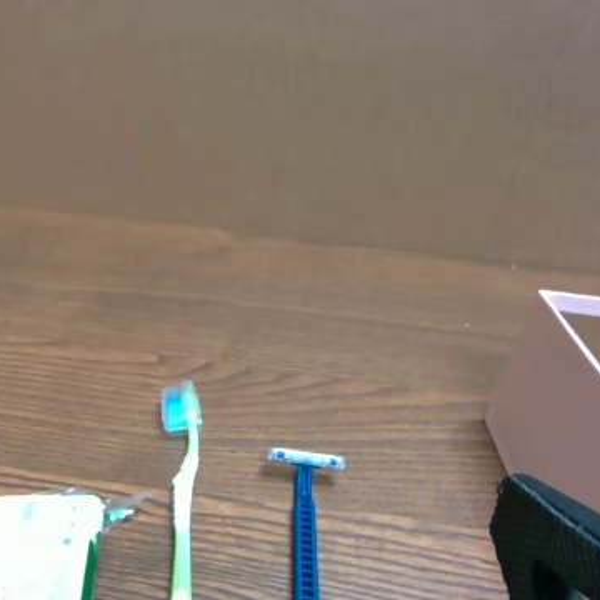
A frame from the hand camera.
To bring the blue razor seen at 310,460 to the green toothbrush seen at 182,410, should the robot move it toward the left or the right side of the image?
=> Left
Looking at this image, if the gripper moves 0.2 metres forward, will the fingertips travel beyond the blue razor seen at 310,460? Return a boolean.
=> True
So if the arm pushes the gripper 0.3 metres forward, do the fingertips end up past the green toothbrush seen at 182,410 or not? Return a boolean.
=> True
